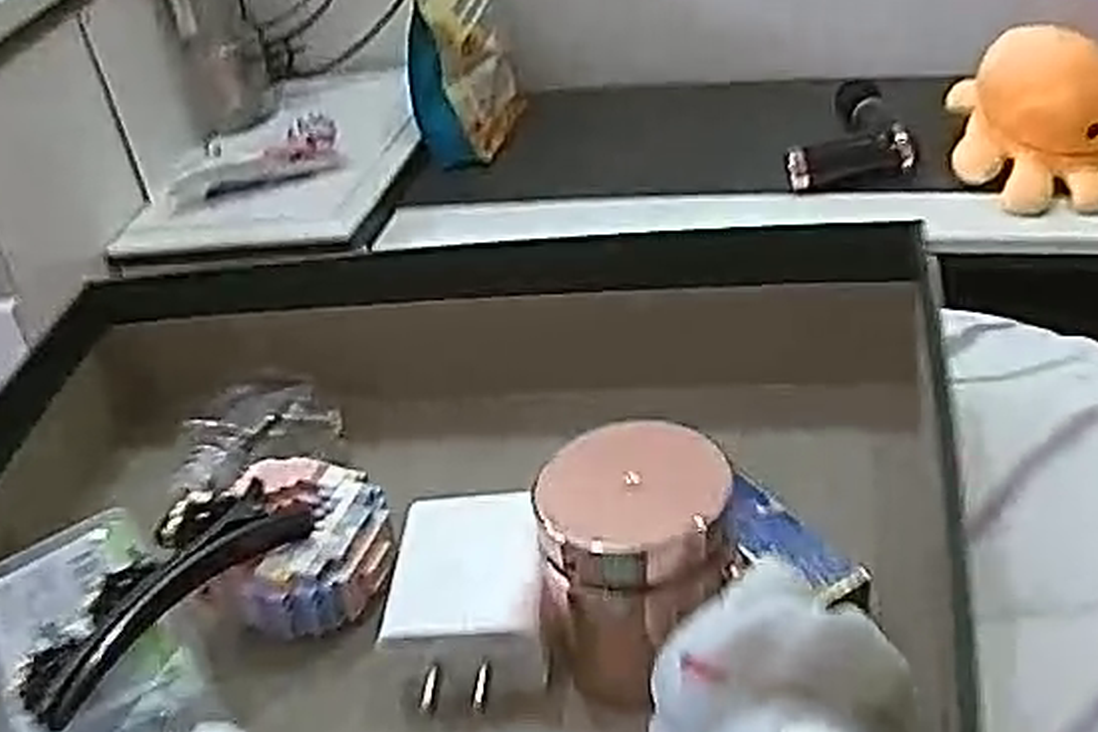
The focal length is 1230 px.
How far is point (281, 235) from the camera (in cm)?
118.6
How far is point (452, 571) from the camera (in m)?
0.307
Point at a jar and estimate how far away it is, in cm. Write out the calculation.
Position in the image: (633, 500)
Edges: (633, 422), (633, 707)
Size in pixels = 707 - 422 = 285 px
Real size ~ 6.7 cm
Distance = focal length * real size / size in pixels = 1230 * 6.7 / 285 = 28.9 cm
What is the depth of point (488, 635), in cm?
29.2
